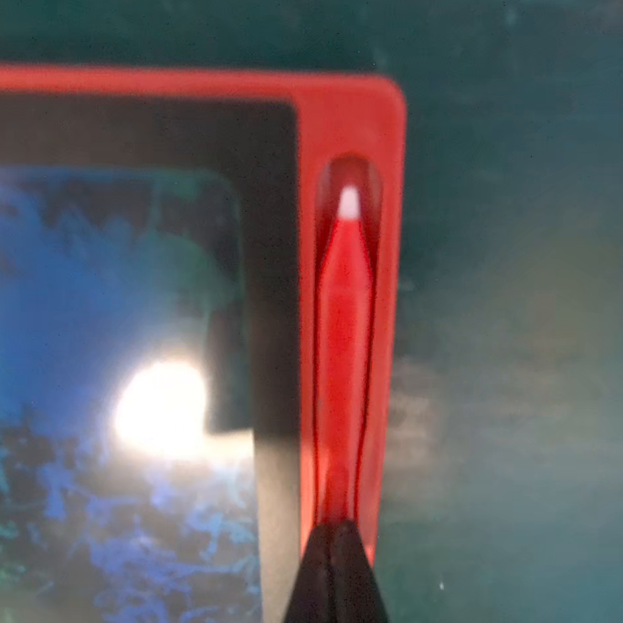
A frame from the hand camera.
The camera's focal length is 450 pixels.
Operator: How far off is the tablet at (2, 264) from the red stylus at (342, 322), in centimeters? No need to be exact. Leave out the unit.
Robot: 6
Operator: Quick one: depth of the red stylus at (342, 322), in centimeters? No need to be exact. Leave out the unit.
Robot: 7
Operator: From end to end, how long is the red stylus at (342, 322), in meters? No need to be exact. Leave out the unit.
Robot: 0.06
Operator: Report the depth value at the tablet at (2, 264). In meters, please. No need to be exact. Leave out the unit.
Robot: 0.07
